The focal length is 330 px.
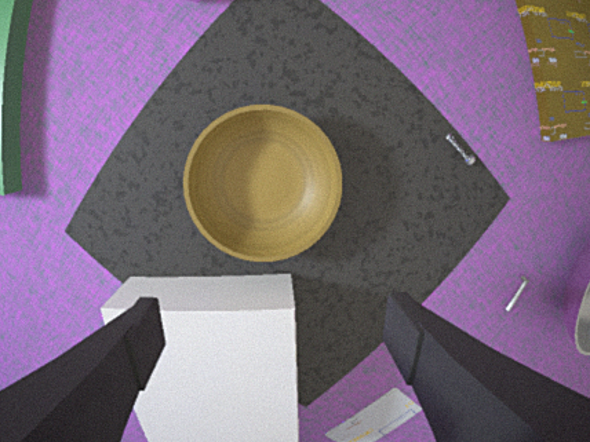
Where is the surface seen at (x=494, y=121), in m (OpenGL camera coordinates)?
(0.155, 0.074, -0.219)

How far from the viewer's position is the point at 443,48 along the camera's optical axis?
0.203m

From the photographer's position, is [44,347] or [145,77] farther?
[44,347]

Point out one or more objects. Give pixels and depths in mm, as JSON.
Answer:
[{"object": "book", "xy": [568, 37], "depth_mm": 191}, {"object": "hex key", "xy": [519, 292], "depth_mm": 254}, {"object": "bolt", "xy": [461, 149], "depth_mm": 216}, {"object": "card", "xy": [374, 420], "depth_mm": 282}, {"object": "bowl", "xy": [262, 183], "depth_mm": 216}, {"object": "box", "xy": [219, 366], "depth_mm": 194}]

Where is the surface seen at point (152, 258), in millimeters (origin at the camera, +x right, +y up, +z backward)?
(-104, -28, -228)

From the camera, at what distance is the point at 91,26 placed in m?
0.182

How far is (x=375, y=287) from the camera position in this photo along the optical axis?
24.4 cm

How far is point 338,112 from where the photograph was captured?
211 millimetres

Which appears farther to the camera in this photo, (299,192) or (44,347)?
(44,347)

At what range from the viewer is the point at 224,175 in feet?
0.695

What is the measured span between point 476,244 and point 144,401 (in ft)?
0.918

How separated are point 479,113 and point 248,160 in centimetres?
17.4

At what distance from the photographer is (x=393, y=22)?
19.7 centimetres

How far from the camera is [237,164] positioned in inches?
8.32

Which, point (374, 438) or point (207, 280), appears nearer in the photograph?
point (207, 280)

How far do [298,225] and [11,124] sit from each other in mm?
235

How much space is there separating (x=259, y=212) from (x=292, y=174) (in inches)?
1.32

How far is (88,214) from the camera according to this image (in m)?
0.217
